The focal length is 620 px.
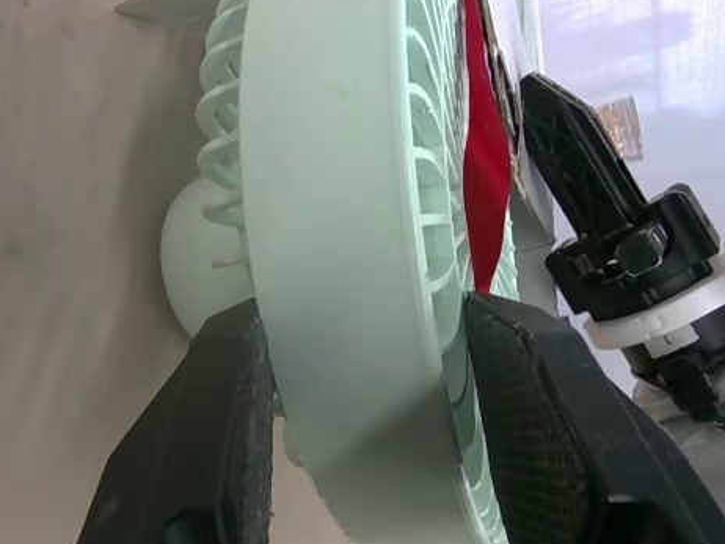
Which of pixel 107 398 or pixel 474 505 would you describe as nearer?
pixel 474 505

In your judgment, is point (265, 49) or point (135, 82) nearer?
point (265, 49)

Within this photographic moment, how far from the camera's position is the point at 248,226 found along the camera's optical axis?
8.3 cm

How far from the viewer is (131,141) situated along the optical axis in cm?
15.1

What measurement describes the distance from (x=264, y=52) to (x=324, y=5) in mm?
11

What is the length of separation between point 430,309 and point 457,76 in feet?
0.235

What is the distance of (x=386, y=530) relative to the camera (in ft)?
0.322

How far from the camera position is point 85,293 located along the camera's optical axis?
0.429 ft

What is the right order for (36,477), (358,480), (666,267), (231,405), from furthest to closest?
(666,267) → (36,477) → (358,480) → (231,405)

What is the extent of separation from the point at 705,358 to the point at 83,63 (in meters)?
0.244

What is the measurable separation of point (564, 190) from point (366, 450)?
0.210m

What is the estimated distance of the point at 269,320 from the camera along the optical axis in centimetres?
8.4

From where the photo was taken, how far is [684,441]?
254 mm

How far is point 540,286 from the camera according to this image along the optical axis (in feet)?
0.924

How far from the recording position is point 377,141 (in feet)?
0.263

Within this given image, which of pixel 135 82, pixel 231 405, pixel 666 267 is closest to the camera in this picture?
pixel 231 405

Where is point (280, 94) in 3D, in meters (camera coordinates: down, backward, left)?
(-0.024, -0.083, 0.011)

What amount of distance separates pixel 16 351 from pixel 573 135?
222mm

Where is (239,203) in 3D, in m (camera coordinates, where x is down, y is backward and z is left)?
(-0.010, -0.089, 0.018)

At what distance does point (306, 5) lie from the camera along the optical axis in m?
0.087

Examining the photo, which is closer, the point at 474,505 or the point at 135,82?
the point at 474,505

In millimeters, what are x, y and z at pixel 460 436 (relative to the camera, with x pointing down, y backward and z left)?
(23, -88, -14)

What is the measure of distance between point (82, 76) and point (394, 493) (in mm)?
115
